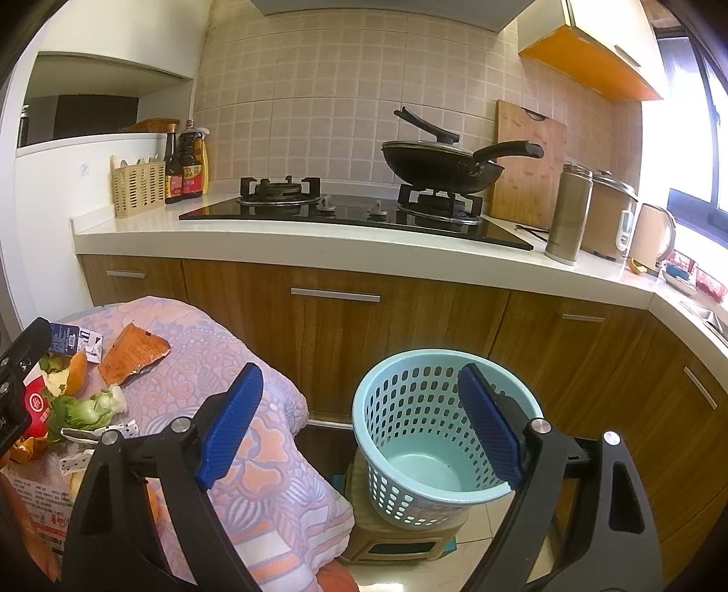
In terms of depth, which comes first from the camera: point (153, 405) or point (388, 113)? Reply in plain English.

point (153, 405)

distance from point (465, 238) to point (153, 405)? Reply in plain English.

Around 51.9 centimetres, point to point.

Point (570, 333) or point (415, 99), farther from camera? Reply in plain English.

Point (415, 99).

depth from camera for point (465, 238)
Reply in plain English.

About 46.8 centimetres.

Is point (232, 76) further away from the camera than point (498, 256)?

yes

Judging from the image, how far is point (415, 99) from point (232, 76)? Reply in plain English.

Straight line: 68.3 centimetres.

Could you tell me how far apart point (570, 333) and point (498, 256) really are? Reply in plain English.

approx 27.0 centimetres

